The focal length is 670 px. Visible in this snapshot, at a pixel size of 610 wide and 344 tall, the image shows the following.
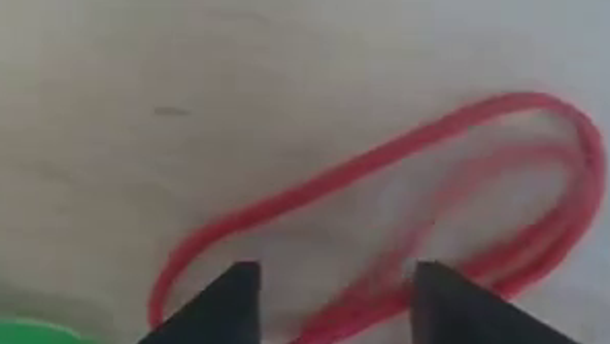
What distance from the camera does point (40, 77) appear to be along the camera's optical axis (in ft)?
0.323

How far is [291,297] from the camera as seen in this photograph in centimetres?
10.9

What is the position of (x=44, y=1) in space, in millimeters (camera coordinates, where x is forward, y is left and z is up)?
(96, 38, 25)

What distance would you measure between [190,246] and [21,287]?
2.8 centimetres

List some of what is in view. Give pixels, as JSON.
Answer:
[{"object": "red band", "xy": [437, 231]}]

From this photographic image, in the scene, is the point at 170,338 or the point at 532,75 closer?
the point at 170,338

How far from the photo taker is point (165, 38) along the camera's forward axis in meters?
0.099

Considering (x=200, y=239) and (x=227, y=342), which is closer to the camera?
(x=227, y=342)

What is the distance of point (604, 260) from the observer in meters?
0.112

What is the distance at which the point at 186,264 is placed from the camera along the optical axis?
10.6 centimetres

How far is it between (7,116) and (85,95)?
0.012 metres

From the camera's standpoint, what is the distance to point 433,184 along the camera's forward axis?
0.107 meters

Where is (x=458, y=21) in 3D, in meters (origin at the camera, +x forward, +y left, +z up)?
(0.102, -0.023, 0.022)

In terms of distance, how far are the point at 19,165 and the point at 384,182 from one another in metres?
0.056

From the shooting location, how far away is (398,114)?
104 mm

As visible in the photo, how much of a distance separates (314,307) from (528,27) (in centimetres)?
5.5

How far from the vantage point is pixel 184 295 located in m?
0.107

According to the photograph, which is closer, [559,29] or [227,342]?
[227,342]
